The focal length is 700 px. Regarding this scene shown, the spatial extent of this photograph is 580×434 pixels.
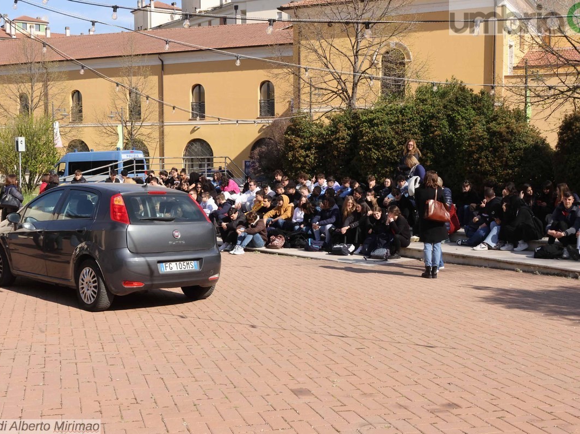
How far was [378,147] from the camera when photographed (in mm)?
21522

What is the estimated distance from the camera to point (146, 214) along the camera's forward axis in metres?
9.27

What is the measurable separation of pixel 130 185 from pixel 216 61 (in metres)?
41.4

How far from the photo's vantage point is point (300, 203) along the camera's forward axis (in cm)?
1700

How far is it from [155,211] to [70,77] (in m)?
48.7

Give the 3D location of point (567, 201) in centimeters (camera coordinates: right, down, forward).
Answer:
(531, -30, 1343)

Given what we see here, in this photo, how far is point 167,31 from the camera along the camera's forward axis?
53971 mm

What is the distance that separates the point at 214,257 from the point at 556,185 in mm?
8966

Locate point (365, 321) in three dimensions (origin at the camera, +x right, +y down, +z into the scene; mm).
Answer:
(944, 1308, 8770)

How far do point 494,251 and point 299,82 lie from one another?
1013 inches

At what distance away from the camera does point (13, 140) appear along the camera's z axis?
120 ft

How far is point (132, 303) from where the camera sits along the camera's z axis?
32.6ft

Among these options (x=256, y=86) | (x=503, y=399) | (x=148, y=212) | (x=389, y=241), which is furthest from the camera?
(x=256, y=86)

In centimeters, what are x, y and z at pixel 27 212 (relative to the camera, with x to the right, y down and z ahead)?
(-401, -7, 1074)

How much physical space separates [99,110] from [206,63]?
9.86 m

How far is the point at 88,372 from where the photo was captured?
6467 mm

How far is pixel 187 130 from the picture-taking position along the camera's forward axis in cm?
5175

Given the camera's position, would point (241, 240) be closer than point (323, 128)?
Yes

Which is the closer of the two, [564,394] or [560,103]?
[564,394]

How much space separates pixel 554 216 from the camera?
1372 centimetres

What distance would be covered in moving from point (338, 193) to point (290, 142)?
22.4ft

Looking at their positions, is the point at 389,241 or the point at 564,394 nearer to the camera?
the point at 564,394

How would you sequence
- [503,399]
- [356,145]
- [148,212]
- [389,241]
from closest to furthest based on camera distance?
1. [503,399]
2. [148,212]
3. [389,241]
4. [356,145]
